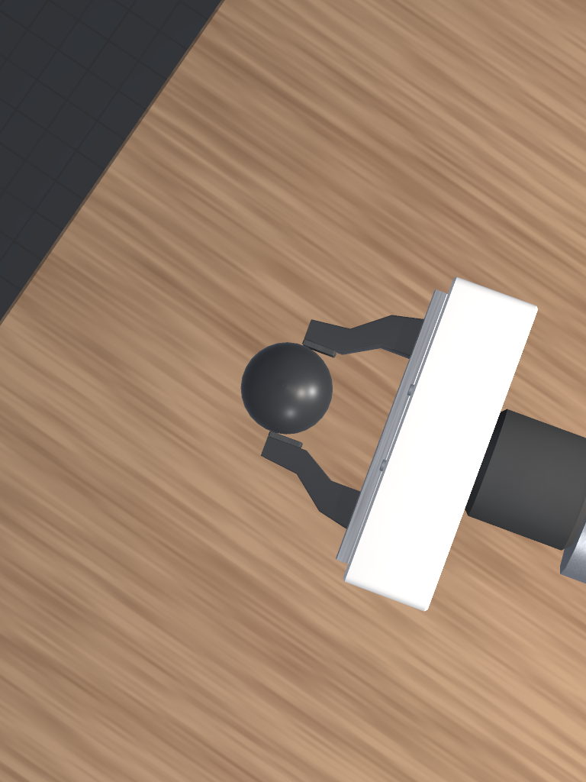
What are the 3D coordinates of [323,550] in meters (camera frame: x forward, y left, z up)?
(1.196, -0.017, -0.091)

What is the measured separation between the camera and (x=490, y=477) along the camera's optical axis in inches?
34.59

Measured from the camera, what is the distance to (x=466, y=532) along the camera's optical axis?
119.7cm

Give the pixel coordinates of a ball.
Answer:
(286, 388)

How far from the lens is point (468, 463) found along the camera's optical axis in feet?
2.885

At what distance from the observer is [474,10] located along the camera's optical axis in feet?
3.970

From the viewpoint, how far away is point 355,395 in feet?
3.937

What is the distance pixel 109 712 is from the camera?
1192 mm

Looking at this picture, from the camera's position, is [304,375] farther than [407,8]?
No

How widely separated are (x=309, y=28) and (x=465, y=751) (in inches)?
16.65

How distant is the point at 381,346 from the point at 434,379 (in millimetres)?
31

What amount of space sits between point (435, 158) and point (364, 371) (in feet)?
0.424

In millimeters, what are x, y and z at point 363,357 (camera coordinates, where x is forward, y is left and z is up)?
(1201, -40, 19)

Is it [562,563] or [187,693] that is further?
[187,693]

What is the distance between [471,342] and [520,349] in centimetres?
2.1

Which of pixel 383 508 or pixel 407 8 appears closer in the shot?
pixel 383 508

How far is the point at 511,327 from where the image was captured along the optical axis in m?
0.881

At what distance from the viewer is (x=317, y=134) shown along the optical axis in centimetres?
120.7
